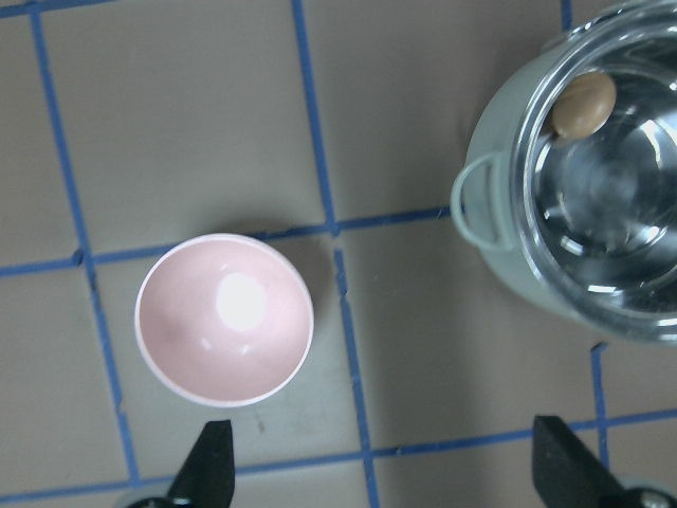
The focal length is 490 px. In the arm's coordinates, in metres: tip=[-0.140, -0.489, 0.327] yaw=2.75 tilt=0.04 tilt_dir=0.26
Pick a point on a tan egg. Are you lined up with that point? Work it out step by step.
Tan egg: at (584, 106)
Spot straight below the gripper: (364, 270)
Gap right in the picture ≈ 0.179 m
Gap up in the picture ≈ 0.145 m
Picture right, in the arm's axes = (cos(yaw), sin(yaw)) = (cos(2.75), sin(2.75)) = (-0.924, 0.382)
Picture up, in the arm's axes = (-sin(yaw), cos(yaw)) = (-0.382, -0.924)
Move = gap right × picture right + gap up × picture up = 0.179 × (-0.924, 0.382) + 0.145 × (-0.382, -0.924) = (-0.221, -0.066) m
Goal = tip + move = (-0.140, -0.489) + (-0.221, -0.066) = (-0.361, -0.555) m
Length of the move = √((-0.221)² + (-0.066)²) = 0.231 m
Lined up (within 0.02 m)? 0.231 ≥ 0.02, so no
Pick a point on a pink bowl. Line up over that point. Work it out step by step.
Pink bowl: at (224, 312)
Spot straight below the gripper: (364, 270)
Gap right in the picture ≈ -0.136 m
Gap up in the picture ≈ -0.039 m
Picture right, in the arm's axes = (cos(yaw), sin(yaw)) = (cos(2.75), sin(2.75)) = (-0.924, 0.382)
Picture up, in the arm's axes = (-sin(yaw), cos(yaw)) = (-0.382, -0.924)
Move = gap right × picture right + gap up × picture up = -0.136 × (-0.924, 0.382) + (-0.039) × (-0.382, -0.924) = (0.141, -0.016) m
Goal = tip + move = (-0.140, -0.489) + (0.141, -0.016) = (0.001, -0.505) m
Length of the move = √(0.141² + (-0.016)²) = 0.142 m
Lined up before the move (within 0.02 m)? 0.142 ≥ 0.02, so no
